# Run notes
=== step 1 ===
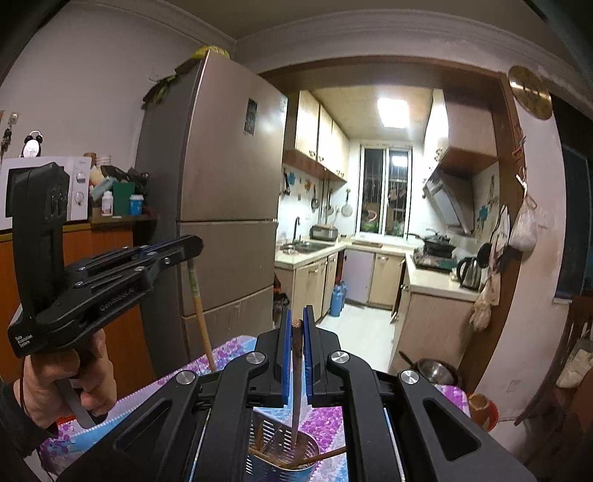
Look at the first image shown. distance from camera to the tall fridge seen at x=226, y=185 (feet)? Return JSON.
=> {"answer_ft": 2.7}
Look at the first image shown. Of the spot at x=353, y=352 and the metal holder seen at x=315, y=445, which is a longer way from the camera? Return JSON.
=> {"answer": "spot at x=353, y=352"}
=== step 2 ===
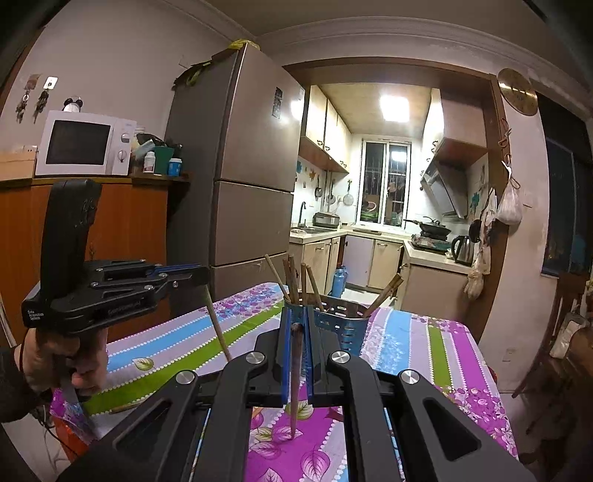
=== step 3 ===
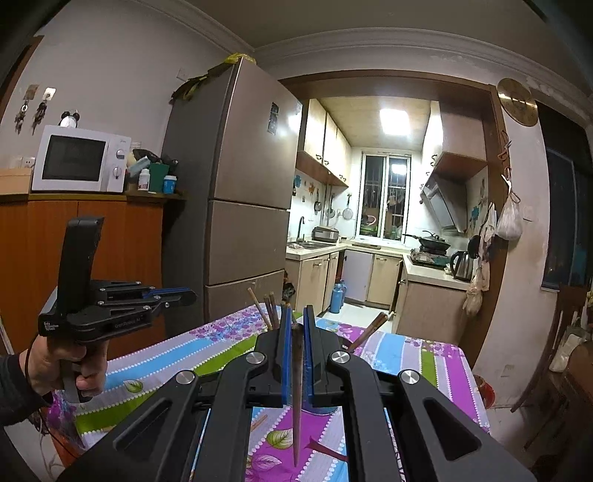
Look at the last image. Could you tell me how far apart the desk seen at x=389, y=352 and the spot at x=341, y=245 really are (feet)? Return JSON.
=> {"answer_ft": 8.0}
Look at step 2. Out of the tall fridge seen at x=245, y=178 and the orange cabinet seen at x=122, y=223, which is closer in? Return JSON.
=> {"answer": "orange cabinet"}
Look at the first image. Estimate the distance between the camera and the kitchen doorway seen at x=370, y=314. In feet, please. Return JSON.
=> {"answer_ft": 8.6}
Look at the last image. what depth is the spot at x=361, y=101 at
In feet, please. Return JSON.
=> {"answer_ft": 6.1}
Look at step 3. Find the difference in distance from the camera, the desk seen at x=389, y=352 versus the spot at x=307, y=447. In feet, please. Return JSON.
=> {"answer_ft": 1.0}
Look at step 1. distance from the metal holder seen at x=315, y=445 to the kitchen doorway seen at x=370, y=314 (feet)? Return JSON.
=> {"answer_ft": 8.5}
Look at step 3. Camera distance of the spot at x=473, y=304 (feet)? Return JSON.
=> {"answer_ft": 3.4}
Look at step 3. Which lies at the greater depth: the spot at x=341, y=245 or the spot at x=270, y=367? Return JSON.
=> {"answer": "spot at x=341, y=245"}
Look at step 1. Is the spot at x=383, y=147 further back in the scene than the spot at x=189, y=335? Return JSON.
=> {"answer": true}
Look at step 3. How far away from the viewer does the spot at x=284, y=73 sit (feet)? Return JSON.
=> {"answer_ft": 4.5}
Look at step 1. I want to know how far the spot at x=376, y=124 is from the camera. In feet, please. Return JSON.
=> {"answer_ft": 7.8}
